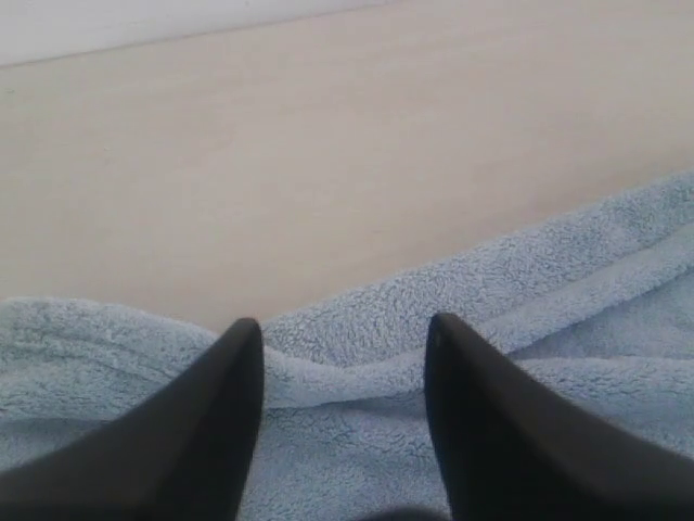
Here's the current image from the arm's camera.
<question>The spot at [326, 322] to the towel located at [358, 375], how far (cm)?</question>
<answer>around 3.0 cm</answer>
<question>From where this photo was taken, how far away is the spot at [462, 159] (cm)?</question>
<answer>around 31.7 cm</answer>
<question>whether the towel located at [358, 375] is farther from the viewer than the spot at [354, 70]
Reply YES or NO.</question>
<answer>NO</answer>
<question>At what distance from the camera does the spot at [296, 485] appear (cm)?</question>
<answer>around 20.4 cm</answer>
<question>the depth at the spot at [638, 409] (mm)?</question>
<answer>around 218 mm</answer>
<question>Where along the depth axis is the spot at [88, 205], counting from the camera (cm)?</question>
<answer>around 29.4 cm</answer>
